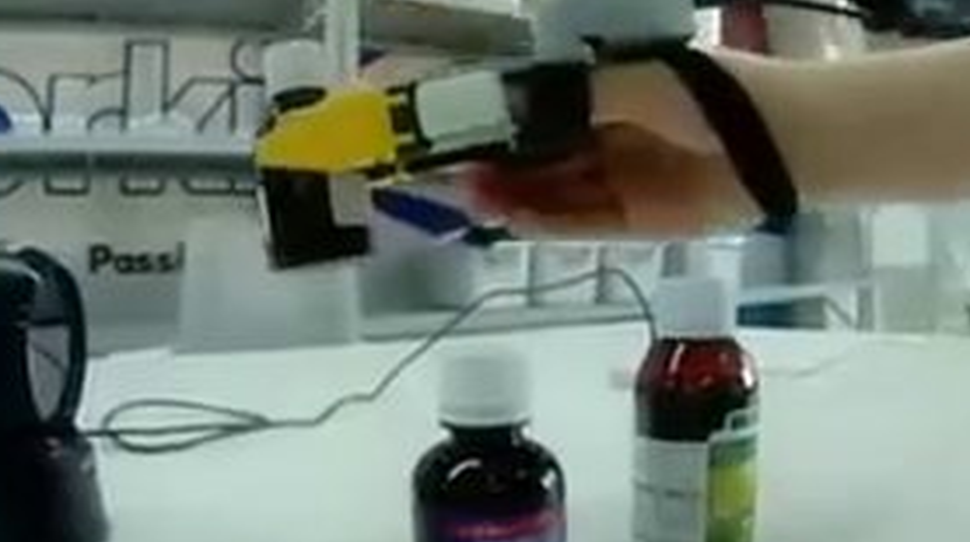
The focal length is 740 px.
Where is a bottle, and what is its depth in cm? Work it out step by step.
Position in the image: (492, 487)
Edge pixels: (414, 508), (562, 508)
Apparent size = 562 − 414 = 148 px
Actual size ≈ 4.2 cm
Distance = focal length × actual size / apparent size = 740 × 4.2 / 148 = 21.0 cm
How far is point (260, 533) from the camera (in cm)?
31.4
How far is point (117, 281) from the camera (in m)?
1.812
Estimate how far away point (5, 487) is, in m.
0.252
